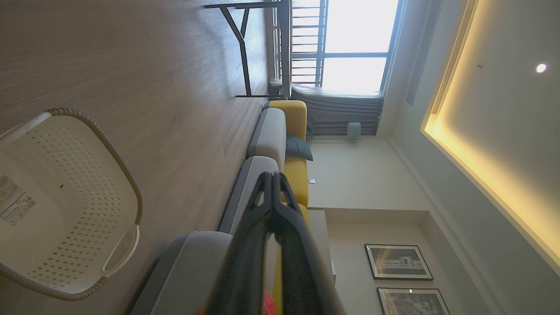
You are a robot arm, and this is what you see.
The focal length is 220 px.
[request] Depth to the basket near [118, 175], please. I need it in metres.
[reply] About 0.45 meters.
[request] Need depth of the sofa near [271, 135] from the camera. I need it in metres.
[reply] The sofa near [271, 135] sits about 2.28 meters away.
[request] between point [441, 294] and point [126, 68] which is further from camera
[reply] Farther: point [441, 294]
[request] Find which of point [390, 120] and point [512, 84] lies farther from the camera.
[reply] Point [390, 120] is more distant.
